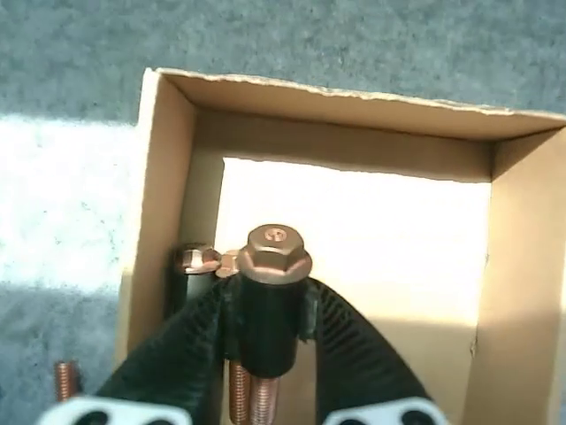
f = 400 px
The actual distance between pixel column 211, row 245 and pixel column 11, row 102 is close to 11 cm.
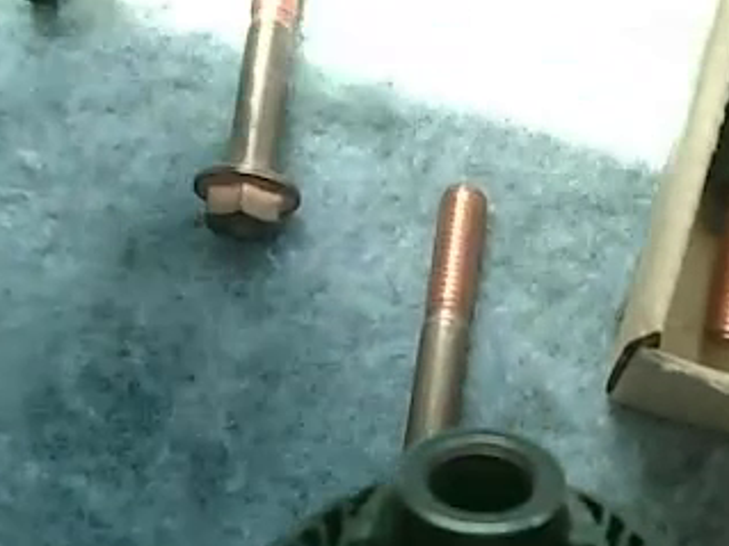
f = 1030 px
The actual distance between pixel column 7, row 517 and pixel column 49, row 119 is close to 8 cm.
